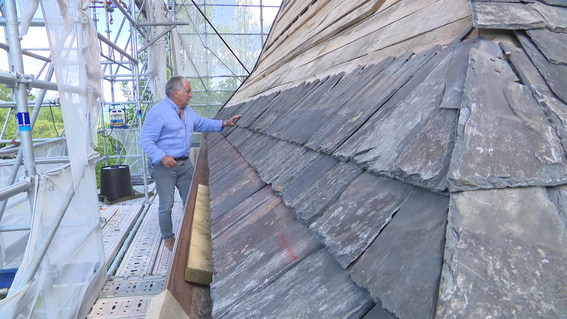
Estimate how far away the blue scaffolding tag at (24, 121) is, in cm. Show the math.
Endpoints: (22, 112), (25, 131)
Physical size ≈ 15.0 cm
Size in the image = √((25 - 22)² + (131 - 112)²) = 19 px
Focal length ≈ 340 px
Depth = focal length · physical size / size in the image = 340 · 15.0 / 19 = 268.4 cm
